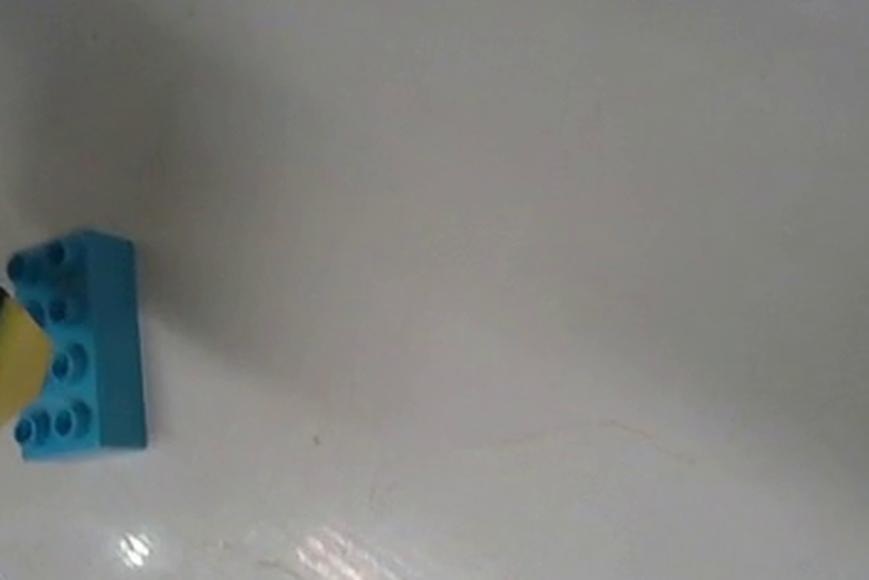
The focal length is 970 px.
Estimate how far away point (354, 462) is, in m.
0.248
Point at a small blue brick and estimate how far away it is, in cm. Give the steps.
Location: (75, 280)
Edges: (67, 236), (83, 455)
Size in pixels = √((83 - 67)² + (455 - 236)²) = 220 px
True size ≈ 6.2 cm
Distance = focal length × true size / size in pixels = 970 × 6.2 / 220 = 27.3 cm
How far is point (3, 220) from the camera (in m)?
0.322
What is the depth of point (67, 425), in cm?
27.2
